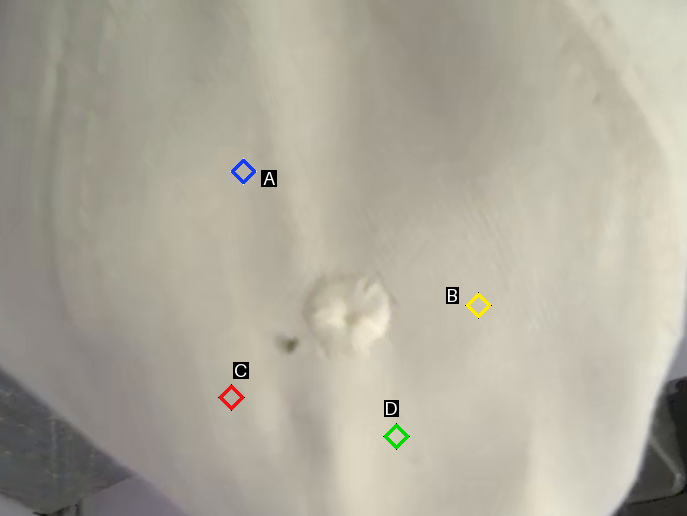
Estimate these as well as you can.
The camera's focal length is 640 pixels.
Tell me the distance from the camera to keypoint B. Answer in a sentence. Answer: The depth is 7.9 centimetres.
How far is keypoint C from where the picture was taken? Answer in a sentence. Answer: It's about 8.1 centimetres away.
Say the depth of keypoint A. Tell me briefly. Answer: About 7.5 centimetres.
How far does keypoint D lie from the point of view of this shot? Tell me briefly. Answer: Looks like 8.4 centimetres.
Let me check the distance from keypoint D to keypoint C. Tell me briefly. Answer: Just about 2.2 centimetres.
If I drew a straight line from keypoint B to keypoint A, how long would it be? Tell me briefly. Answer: Just about 3.2 centimetres.
